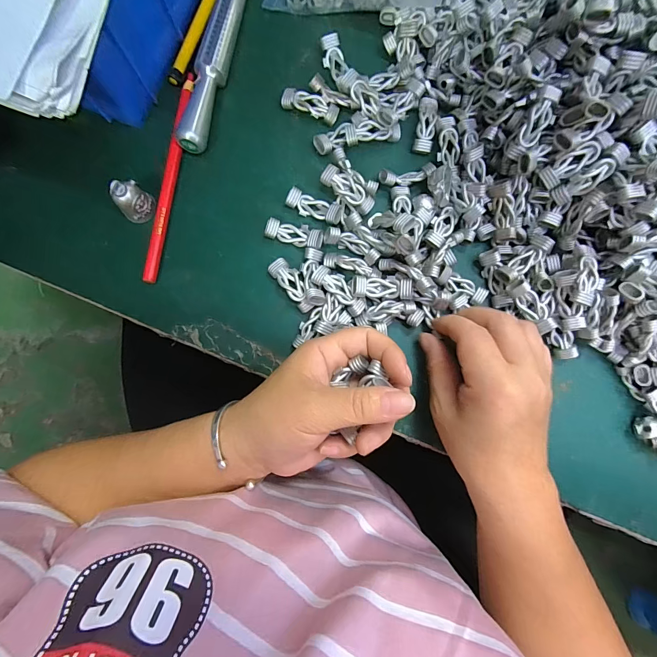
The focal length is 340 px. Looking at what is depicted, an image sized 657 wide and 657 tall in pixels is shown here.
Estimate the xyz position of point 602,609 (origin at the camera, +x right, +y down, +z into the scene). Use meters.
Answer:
(0.188, 0.193, 0.231)

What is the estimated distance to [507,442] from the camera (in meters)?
0.198

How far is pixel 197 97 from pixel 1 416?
1245 mm

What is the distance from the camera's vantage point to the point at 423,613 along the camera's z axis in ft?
0.625

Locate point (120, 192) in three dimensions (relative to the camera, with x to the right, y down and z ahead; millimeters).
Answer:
(-145, -94, 235)

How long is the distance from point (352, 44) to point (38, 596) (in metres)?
0.401

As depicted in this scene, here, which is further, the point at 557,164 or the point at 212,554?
the point at 557,164

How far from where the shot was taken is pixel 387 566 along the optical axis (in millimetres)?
210

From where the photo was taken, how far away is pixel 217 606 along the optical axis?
5.85 inches

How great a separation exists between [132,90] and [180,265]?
0.412 ft

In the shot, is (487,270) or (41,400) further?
(41,400)

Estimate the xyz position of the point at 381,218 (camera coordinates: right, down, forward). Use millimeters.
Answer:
(41, -85, 261)

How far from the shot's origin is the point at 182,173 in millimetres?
266

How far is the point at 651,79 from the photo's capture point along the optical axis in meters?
0.226

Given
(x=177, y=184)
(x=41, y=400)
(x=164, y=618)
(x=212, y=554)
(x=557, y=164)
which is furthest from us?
(x=41, y=400)

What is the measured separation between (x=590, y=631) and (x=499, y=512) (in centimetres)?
10.1

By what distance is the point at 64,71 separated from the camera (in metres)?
0.173

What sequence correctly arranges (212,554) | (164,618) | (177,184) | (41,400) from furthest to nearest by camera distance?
(41,400)
(177,184)
(212,554)
(164,618)

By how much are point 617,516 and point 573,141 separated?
0.282 m

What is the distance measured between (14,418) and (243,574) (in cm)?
125.3

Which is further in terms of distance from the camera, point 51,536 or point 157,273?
point 157,273

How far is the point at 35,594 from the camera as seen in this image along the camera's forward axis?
0.130m

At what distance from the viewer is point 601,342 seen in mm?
260
